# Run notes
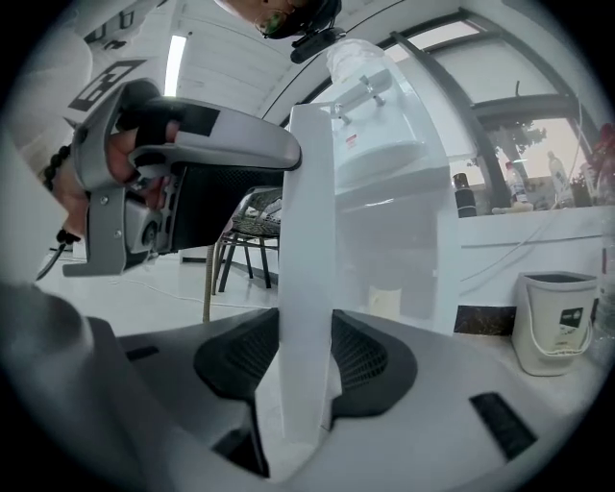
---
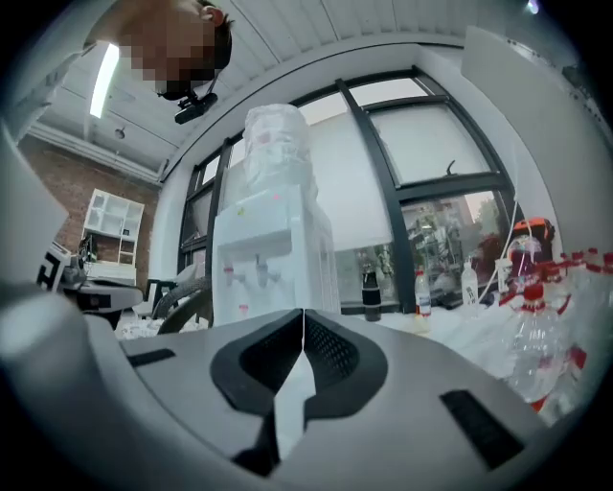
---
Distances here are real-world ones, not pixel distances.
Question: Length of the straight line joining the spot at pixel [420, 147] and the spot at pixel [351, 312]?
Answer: roughly 122.1 cm

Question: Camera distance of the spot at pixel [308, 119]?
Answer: roughly 126.4 cm

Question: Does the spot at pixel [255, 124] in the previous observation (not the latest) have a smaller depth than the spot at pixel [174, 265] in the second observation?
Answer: yes

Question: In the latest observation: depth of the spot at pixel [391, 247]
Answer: roughly 79.9 cm

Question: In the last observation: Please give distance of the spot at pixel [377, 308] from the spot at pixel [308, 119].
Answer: roughly 177.4 cm

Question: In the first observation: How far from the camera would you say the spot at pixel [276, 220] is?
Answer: roughly 58.5 cm

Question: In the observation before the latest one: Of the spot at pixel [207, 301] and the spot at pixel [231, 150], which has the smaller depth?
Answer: the spot at pixel [231, 150]

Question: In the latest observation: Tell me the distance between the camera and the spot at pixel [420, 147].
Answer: roughly 75.3 cm

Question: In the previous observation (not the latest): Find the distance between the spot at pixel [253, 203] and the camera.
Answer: roughly 50.4 cm

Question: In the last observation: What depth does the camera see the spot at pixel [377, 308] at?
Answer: roughly 64.5 cm

